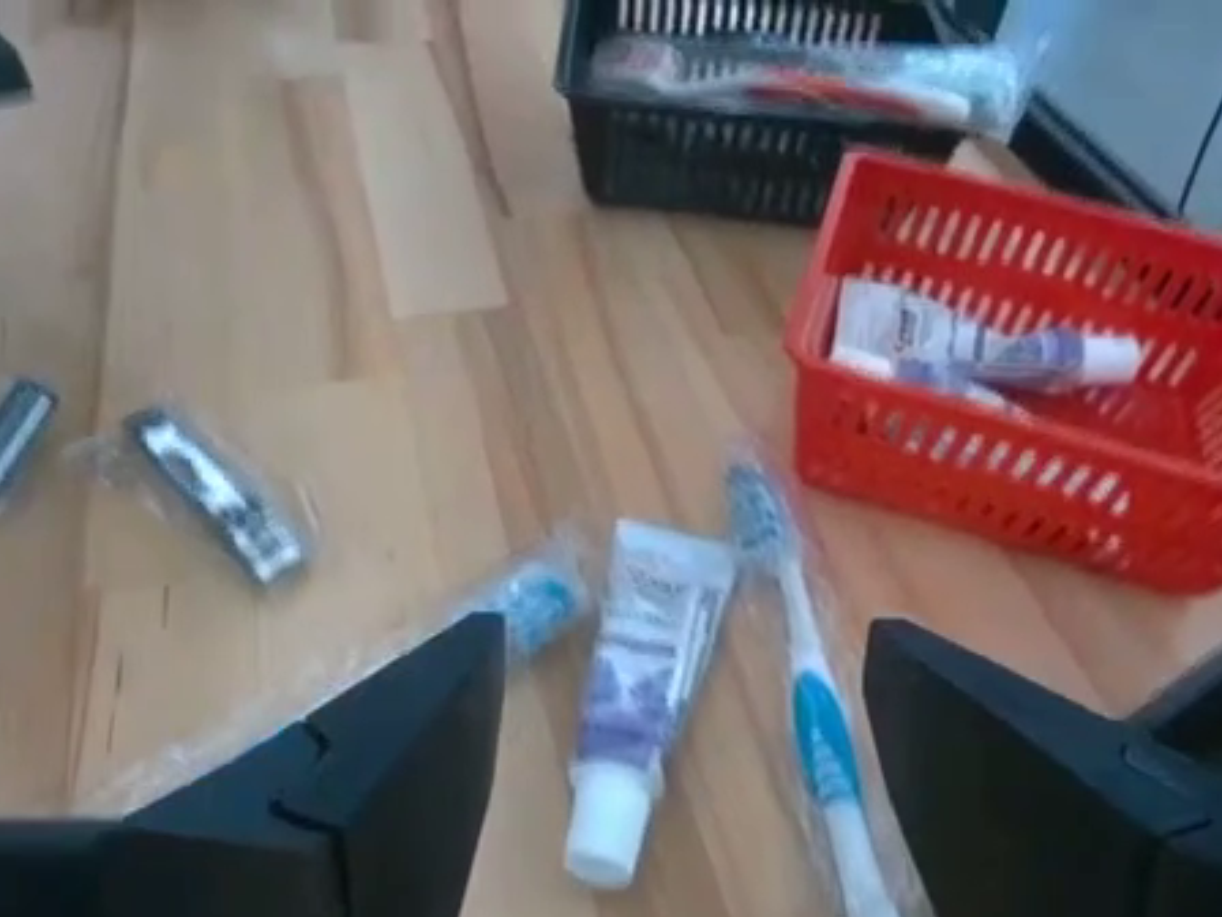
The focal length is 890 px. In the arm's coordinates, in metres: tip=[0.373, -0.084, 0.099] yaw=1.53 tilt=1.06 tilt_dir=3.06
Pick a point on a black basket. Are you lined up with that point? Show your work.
Black basket: at (740, 165)
Spot straight below the gripper: (632, 901)
Offset right in the image ≈ 0.039 m
Offset up in the image ≈ 0.255 m
Image right, in the arm's axes = (cos(yaw), sin(yaw)) = (cos(1.53), sin(1.53)) = (0.041, 0.999)
Image up, in the arm's axes = (-sin(yaw), cos(yaw)) = (-0.999, 0.041)
Move = offset right · image right + offset up · image up = 0.039 · (0.041, 0.999) + 0.255 · (-0.999, 0.041) = (-0.253, 0.049) m
New position = tip + move = (0.373, -0.084) + (-0.253, 0.049) = (0.120, -0.035) m
Length of the move = √((-0.253)² + 0.049²) = 0.258 m
Lined up (within 0.02 m)? 0.258 ≥ 0.02, so no
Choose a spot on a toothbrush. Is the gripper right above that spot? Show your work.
Toothbrush: at (765, 528)
Spot straight below the gripper: (632, 901)
Offset right in the image ≈ 0.037 m
Offset up in the image ≈ 0.098 m
Image right, in the arm's axes = (cos(yaw), sin(yaw)) = (cos(1.53), sin(1.53)) = (0.041, 0.999)
Image up, in the arm's axes = (-sin(yaw), cos(yaw)) = (-0.999, 0.041)
Move = offset right · image right + offset up · image up = 0.037 · (0.041, 0.999) + 0.098 · (-0.999, 0.041) = (-0.096, 0.041) m
New position = tip + move = (0.373, -0.084) + (-0.096, 0.041) = (0.277, -0.043) m
Length of the move = √((-0.096)² + 0.041²) = 0.104 m
Lined up (within 0.02 m)? 0.104 ≥ 0.02, so no
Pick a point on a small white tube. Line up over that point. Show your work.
Small white tube: at (672, 569)
Spot straight below the gripper: (632, 901)
Offset right in the image ≈ 0.011 m
Offset up in the image ≈ 0.086 m
Image right, in the arm's axes = (cos(yaw), sin(yaw)) = (cos(1.53), sin(1.53)) = (0.041, 0.999)
Image up, in the arm's axes = (-sin(yaw), cos(yaw)) = (-0.999, 0.041)
Move = offset right · image right + offset up · image up = 0.011 · (0.041, 0.999) + 0.086 · (-0.999, 0.041) = (-0.085, 0.015) m
New position = tip + move = (0.373, -0.084) + (-0.085, 0.015) = (0.288, -0.069) m
Length of the move = √((-0.085)² + 0.015²) = 0.086 m
Lined up to begin with (within 0.02 m)? 0.086 ≥ 0.02, so no
